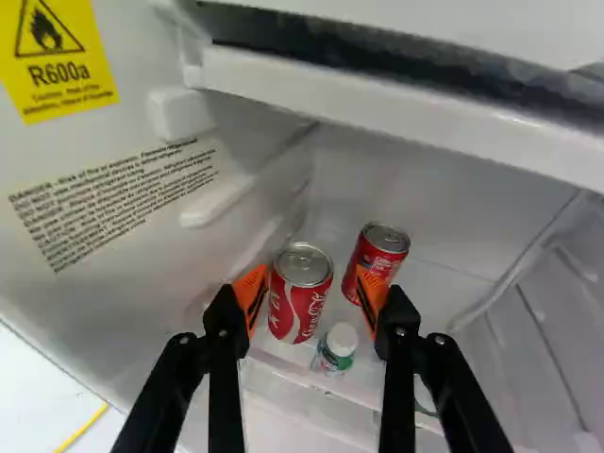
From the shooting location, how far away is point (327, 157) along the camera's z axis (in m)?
0.365

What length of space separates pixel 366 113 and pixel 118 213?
0.359 ft

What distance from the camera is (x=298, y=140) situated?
0.271 meters

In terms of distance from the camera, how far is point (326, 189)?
39.7 cm

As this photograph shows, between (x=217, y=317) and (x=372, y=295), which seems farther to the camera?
(x=372, y=295)

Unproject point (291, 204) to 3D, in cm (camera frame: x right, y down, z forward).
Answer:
(-2.8, -4.5, 32.1)

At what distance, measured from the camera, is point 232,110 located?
13.8cm

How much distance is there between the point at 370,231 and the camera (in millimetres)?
258

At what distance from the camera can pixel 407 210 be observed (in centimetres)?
38.0

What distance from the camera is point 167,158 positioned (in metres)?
0.107

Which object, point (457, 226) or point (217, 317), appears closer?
point (217, 317)

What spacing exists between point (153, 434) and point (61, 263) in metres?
0.071

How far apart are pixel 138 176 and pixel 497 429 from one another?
0.173 m

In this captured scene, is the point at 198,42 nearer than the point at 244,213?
Yes

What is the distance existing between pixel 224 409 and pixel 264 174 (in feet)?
0.576

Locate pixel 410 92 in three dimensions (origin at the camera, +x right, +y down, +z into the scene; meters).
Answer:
(0.035, -0.051, 0.079)

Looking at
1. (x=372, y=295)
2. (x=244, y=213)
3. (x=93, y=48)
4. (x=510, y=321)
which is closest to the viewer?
(x=93, y=48)

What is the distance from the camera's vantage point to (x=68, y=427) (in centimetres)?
41.7

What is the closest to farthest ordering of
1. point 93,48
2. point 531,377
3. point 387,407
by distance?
point 93,48 < point 387,407 < point 531,377

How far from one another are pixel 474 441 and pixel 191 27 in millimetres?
189

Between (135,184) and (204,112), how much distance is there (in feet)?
0.166

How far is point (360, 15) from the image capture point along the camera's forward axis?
6.7 centimetres

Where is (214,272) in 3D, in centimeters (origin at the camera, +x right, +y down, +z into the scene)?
(-7.8, 3.0, 18.2)
